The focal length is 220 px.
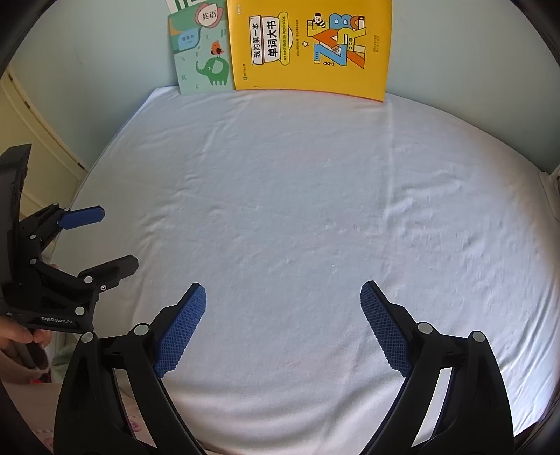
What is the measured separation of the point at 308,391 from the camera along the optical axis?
0.587 feet

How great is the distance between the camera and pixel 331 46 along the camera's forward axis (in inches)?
11.16

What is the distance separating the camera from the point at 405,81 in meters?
0.372

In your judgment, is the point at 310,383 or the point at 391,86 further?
the point at 391,86

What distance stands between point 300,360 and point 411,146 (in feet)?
1.155

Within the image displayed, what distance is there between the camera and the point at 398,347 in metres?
0.069

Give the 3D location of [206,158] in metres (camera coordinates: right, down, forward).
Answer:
(-0.124, -0.114, 0.321)

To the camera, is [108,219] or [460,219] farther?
[108,219]

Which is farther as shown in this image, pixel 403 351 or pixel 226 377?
pixel 226 377

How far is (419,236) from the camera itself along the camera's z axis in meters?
0.232

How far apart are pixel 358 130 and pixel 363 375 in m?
0.350

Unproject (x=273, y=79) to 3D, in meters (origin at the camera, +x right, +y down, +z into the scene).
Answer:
(-0.019, -0.311, 0.369)

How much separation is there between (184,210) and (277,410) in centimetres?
28.4

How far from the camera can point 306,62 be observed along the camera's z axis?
0.323 m

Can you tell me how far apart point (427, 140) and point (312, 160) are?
227 millimetres

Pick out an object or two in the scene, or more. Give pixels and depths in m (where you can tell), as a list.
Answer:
- cream cabinet (35, 140)
- green elephant book (203, 63): 0.364 m
- yellow word book (312, 46): 0.292 m

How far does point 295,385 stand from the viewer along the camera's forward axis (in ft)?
0.600

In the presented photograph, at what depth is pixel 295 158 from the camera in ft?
0.982
